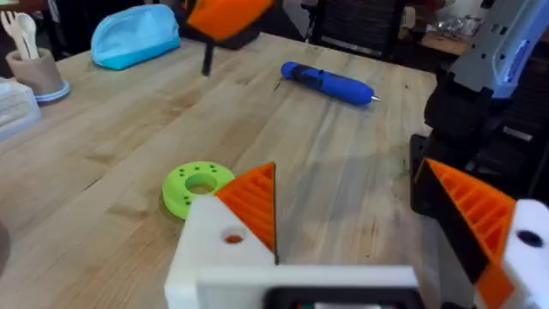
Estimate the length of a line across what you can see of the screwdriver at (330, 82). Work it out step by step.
True size ≈ 4.2 cm
Edge pixels: (326, 94), (334, 74)
Size in pixels = √((334 − 326)² + (94 − 74)²) = 22 px
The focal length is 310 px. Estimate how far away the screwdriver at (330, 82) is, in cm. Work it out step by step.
Distance = focal length × true size ÷ size in pixels = 310 × 4.2 ÷ 22 = 59.2 cm
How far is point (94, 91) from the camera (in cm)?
55.4
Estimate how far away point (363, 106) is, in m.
0.64
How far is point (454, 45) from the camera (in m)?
1.26
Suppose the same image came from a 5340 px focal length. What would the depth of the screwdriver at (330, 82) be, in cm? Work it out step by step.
Distance = focal length × true size ÷ size in pixels = 5340 × 4.2 ÷ 22 = 1019.5 cm
